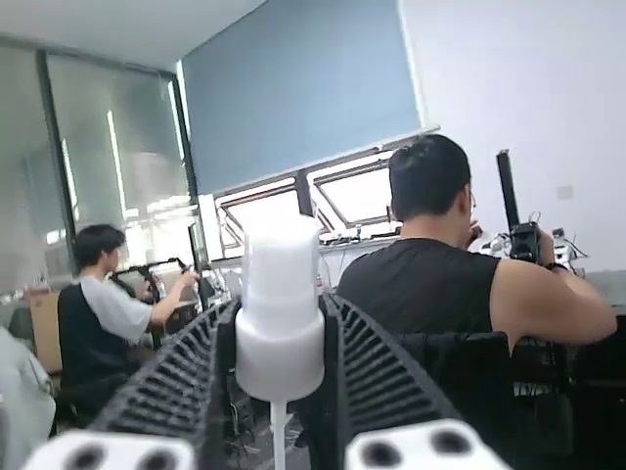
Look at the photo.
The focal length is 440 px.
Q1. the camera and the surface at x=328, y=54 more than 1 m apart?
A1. yes

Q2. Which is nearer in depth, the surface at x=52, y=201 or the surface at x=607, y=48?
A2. the surface at x=607, y=48

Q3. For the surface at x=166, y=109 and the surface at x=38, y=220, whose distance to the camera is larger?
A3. the surface at x=166, y=109

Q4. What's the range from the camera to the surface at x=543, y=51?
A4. 1.73 m

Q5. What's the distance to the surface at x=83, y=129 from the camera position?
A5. 2.72 m

